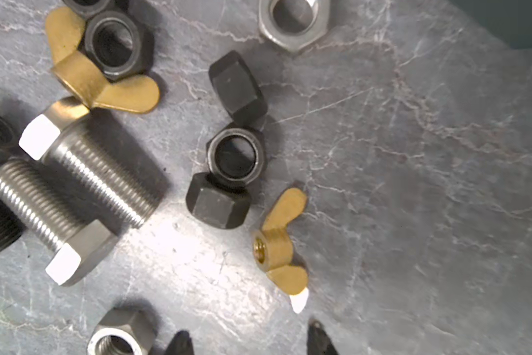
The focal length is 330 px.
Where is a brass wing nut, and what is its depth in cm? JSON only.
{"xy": [131, 95], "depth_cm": 12.3}
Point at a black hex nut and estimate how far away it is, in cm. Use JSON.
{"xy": [230, 75], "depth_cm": 10.7}
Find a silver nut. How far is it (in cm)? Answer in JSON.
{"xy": [121, 341], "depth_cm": 14.7}
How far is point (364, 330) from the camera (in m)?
0.137
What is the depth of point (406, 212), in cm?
12.8
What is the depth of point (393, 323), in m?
0.136
